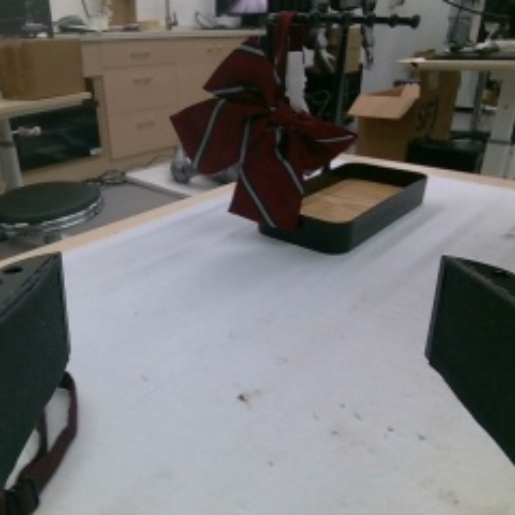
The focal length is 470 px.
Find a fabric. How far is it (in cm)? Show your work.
Position in the image: (243, 127)
Opposite edges: (221, 63), (308, 172)
Size in the image = √((308 - 221)² + (172 - 63)²) = 139 px
True size ≈ 11.7 cm
Depth = focal length × true size / size in the image = 470 × 11.7 / 139 = 39.6 cm
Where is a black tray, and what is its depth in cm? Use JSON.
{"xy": [327, 237], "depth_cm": 40.2}
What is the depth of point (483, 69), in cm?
174.7
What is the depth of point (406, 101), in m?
2.150
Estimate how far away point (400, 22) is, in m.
0.456
